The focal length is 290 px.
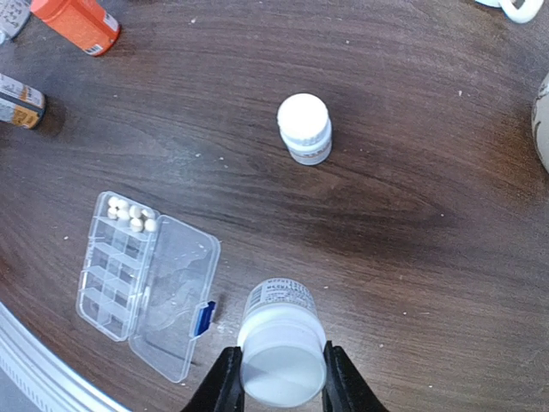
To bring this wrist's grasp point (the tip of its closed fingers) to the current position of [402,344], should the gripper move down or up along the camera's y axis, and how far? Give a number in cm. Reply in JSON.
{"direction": "down", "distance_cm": 5.3}

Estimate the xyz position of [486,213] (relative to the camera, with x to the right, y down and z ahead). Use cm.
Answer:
(16.5, 0.7, 19.0)

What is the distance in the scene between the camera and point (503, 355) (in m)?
0.173

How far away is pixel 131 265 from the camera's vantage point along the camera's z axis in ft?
0.756

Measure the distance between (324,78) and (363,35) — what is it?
5.9 cm

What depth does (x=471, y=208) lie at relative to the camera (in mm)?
193

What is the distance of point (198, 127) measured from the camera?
23.8cm

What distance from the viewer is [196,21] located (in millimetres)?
253

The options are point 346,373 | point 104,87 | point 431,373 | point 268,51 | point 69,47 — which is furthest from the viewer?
point 69,47

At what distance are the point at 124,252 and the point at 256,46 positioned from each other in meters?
0.219

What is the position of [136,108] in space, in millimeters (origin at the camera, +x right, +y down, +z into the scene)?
(-139, -94, 253)

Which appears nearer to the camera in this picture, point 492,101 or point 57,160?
point 492,101

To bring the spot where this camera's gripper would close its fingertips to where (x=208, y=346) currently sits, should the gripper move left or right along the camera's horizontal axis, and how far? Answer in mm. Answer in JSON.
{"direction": "left", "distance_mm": 60}

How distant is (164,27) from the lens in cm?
26.0

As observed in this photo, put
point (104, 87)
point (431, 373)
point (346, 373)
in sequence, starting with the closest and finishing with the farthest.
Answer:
point (346, 373), point (431, 373), point (104, 87)

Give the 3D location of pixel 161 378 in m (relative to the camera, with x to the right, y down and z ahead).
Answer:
(-0.109, 0.163, 0.222)

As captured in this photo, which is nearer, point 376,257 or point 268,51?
point 376,257

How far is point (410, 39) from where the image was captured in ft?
0.700

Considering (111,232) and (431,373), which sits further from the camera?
(111,232)

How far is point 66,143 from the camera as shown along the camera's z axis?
0.269 m

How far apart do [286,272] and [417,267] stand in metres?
0.098

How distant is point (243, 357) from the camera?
0.082m

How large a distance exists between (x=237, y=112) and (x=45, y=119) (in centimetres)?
27.4

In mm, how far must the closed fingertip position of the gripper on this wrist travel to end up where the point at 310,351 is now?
18

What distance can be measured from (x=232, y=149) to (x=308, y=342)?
6.96 inches

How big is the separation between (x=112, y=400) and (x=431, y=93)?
1.414 feet

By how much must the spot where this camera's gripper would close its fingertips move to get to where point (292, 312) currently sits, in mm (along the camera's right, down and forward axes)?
(3, -16, 7)
